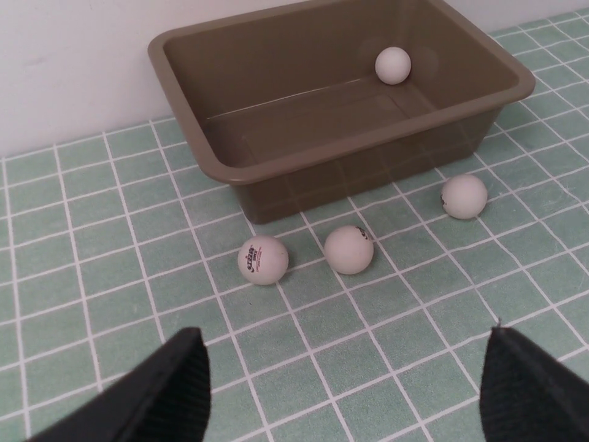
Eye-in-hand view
[INFO] deeper object, the spot at pixel x=28, y=33 vs the spot at pixel x=455, y=347: the spot at pixel x=28, y=33
[INFO] the spot at pixel x=516, y=80 distance from the spot at pixel x=543, y=133: 11.5 cm
[INFO] 3D dist the spot at pixel x=400, y=292 to the spot at pixel x=455, y=347: 6.2 cm
[INFO] the spot at pixel x=406, y=249 to the spot at pixel x=28, y=33 straight line: 37.8 cm
[INFO] camera range to the spot at pixel x=406, y=249: 46.8 cm
[INFO] camera-to-spot at pixel x=333, y=179 distance: 47.0 cm
[INFO] the spot at pixel x=543, y=133 distance to camera: 57.5 cm
[INFO] camera range to the spot at pixel x=400, y=292: 43.8 cm
